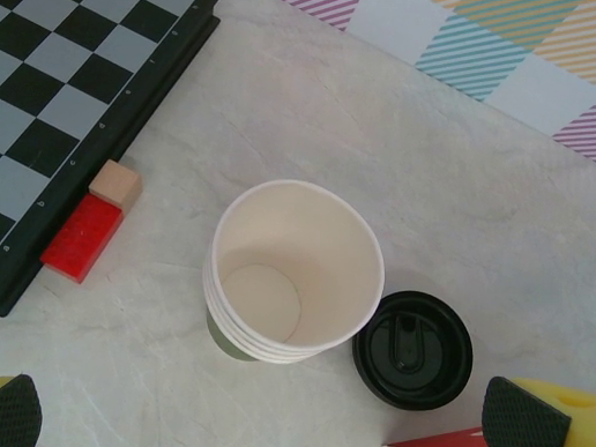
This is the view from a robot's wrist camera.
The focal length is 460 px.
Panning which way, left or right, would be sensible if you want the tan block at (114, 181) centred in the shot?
left
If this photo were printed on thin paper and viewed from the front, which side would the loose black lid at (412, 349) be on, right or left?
right
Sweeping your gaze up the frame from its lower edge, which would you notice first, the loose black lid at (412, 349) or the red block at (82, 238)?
the loose black lid
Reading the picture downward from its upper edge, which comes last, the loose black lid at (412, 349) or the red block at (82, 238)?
the loose black lid
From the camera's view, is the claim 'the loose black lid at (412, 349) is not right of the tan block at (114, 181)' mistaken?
yes
